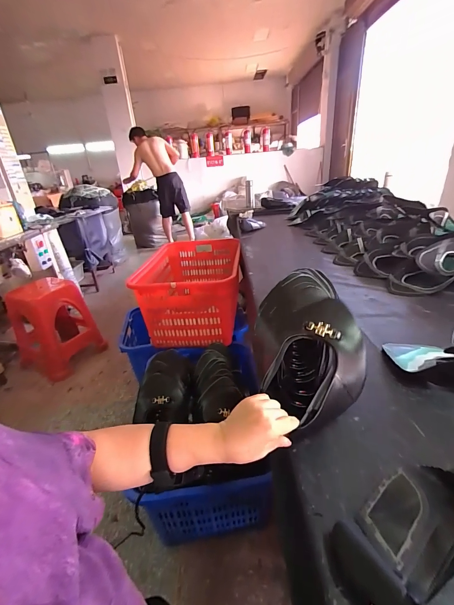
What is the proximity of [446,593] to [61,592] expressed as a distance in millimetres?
346

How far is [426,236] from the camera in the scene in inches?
37.80

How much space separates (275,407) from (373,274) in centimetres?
75.1

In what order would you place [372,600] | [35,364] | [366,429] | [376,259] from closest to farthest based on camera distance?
[372,600]
[366,429]
[376,259]
[35,364]

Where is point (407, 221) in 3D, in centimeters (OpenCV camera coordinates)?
(73.3, -33.0, 115.6)

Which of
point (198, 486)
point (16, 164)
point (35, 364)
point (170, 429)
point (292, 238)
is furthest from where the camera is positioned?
point (16, 164)

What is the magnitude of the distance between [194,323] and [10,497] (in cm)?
101.7

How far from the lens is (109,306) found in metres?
2.361

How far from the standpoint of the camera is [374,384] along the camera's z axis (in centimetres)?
50.4

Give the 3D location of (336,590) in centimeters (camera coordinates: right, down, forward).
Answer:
(10.9, 28.5, 28.1)

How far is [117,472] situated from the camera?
339 mm

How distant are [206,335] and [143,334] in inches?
22.14

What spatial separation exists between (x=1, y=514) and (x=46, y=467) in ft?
0.195

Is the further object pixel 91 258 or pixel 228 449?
pixel 91 258

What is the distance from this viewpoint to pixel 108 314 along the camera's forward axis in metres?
2.288

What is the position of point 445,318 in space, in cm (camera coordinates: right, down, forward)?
(52.7, 3.8, 68.5)

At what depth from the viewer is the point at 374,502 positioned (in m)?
0.337

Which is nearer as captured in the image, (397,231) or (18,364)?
(397,231)

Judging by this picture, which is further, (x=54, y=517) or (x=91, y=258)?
(x=91, y=258)

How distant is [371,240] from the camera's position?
109.4 cm

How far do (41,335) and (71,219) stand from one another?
3.860 ft

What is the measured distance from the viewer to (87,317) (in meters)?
1.746

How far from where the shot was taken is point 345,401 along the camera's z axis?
43.5 centimetres
